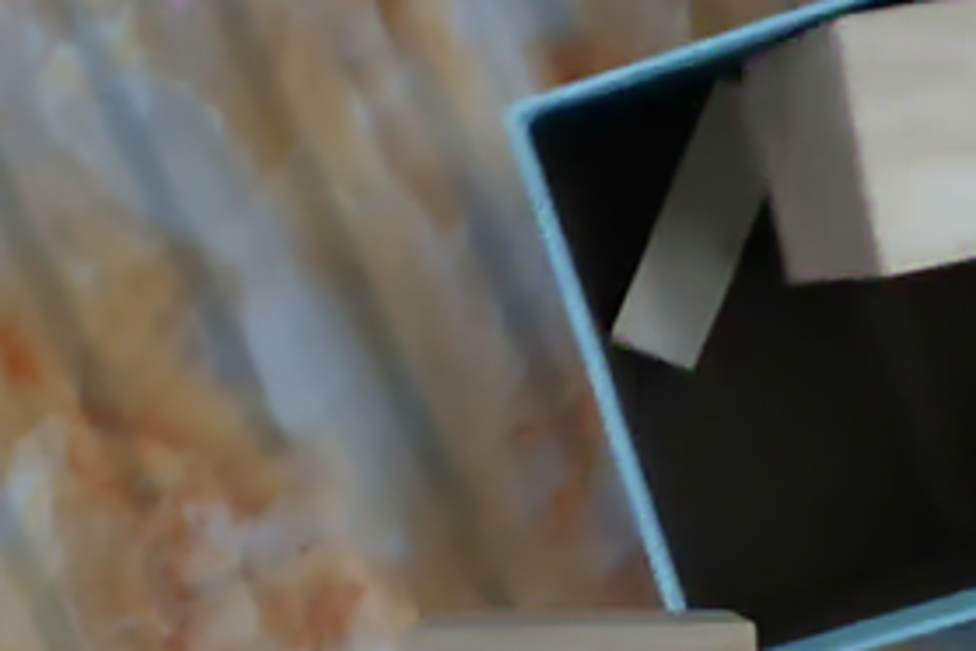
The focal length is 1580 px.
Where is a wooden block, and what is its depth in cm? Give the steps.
Location: (918, 113)
Edges: (901, 8), (955, 261)
Span in the image = √((955 - 901)² + (261 - 8)²) = 259 px
Physical span ≈ 5.8 cm
Depth = focal length · physical span / span in the image = 1580 · 5.8 / 259 = 35.4 cm
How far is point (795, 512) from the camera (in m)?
0.43
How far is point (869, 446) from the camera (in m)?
0.43
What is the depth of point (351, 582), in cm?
44.3
